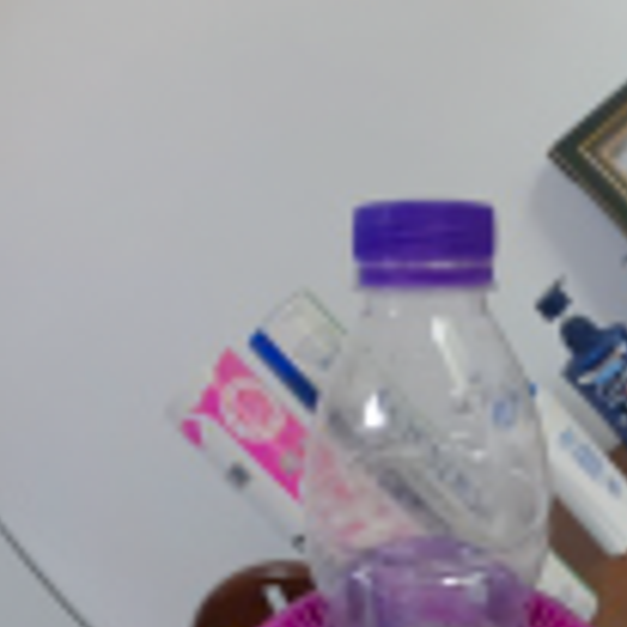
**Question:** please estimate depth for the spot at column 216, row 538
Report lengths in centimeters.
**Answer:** approx. 83.4 cm

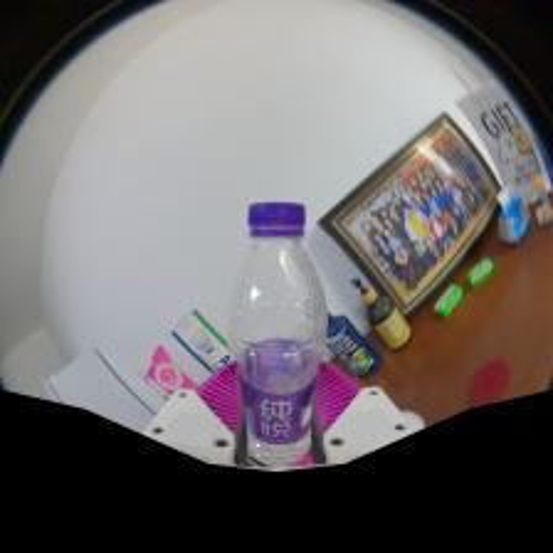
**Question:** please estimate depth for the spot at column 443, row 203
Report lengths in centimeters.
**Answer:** approx. 41.5 cm

